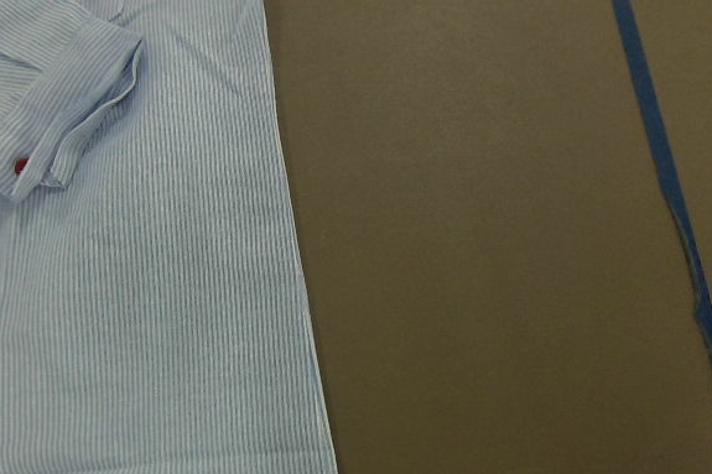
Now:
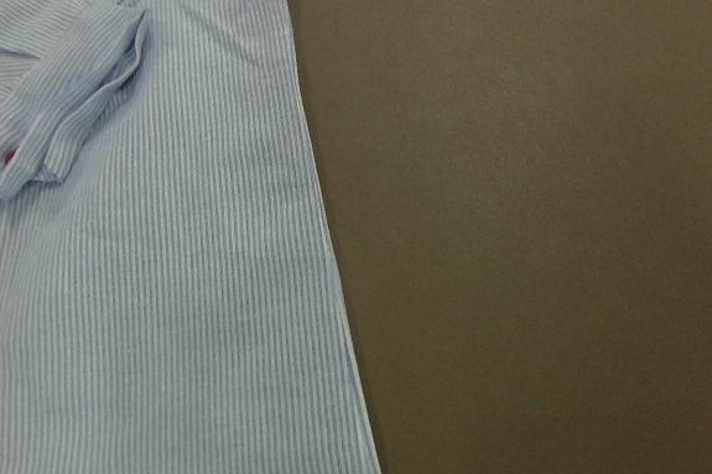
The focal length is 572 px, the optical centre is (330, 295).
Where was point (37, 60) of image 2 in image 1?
[40, 72]
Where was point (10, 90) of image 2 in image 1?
[17, 102]
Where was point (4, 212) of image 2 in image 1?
[13, 212]
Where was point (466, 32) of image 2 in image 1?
[417, 87]
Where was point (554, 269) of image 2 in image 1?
[470, 295]
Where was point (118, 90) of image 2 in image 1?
[114, 106]
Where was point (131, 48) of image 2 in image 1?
[127, 69]
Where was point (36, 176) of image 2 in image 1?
[42, 182]
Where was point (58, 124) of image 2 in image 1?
[63, 137]
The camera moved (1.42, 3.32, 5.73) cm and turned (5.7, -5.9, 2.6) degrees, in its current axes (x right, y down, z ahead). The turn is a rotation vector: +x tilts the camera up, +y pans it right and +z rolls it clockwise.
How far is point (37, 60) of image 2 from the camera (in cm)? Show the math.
Same point in image 1: (40, 72)
Lens distortion: small
Corrected for the turn = (40, 72) rotated by (-5.7, 5.9, -2.6) degrees = (110, 155)
Disparity in y = 155 - 60 = 95 px
Pixels from centre = 155 - 295 = -140 px
Depth = (focal length * move down - pixels from centre * move ahead) / disparity = (572 * 3.32 - (-140) * 5.73) / 95 = (1899.04 - (-802.2)) / 95 = 2701.24 / 95 = 28.4 cm
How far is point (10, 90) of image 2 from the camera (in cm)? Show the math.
Same point in image 1: (17, 102)
Lens distortion: small
Corrected for the turn = (17, 102) rotated by (-5.7, 5.9, -2.6) degrees = (90, 183)
Disparity in y = 183 - 90 = 93 px
Pixels from centre = 183 - 295 = -112 px
Depth = (focal length * move down - pixels from centre * move ahead) / disparity = (572 * 3.32 - (-112) * 5.73) / 93 = (1899.04 - (-641.76)) / 93 = 2540.8 / 93 = 27.3 cm
